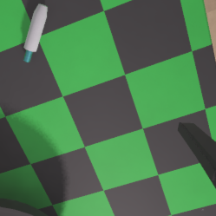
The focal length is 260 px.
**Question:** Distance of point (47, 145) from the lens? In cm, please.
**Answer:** 25.1 cm.

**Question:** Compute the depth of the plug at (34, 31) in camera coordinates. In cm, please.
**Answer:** 19.0 cm.

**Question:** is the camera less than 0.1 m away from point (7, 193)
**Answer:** No.

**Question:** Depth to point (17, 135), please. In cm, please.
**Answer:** 24.1 cm.

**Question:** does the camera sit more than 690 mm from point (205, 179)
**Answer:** No.

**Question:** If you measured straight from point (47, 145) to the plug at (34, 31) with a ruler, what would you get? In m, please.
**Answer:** 0.112 m.

